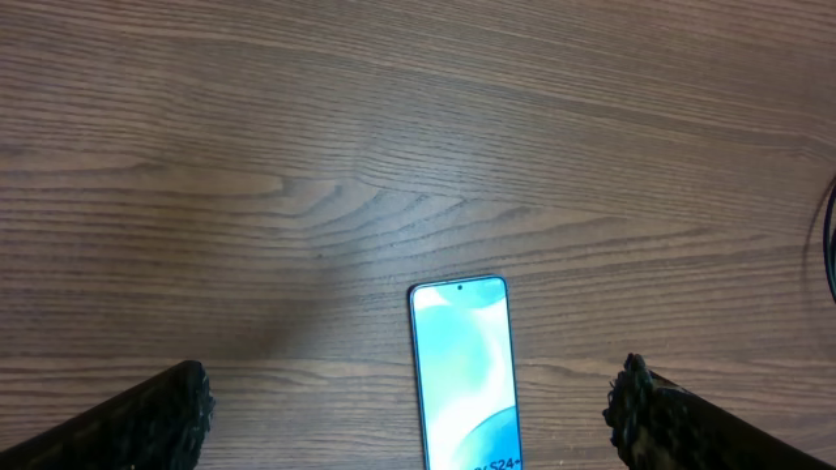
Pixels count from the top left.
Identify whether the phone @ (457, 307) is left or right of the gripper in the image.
right
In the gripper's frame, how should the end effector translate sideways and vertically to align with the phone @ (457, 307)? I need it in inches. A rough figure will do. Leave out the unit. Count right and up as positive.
1, -4
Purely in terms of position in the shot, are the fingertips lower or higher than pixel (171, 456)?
higher
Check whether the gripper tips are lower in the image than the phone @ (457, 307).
yes
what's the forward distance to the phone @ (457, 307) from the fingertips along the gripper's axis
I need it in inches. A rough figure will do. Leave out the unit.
7
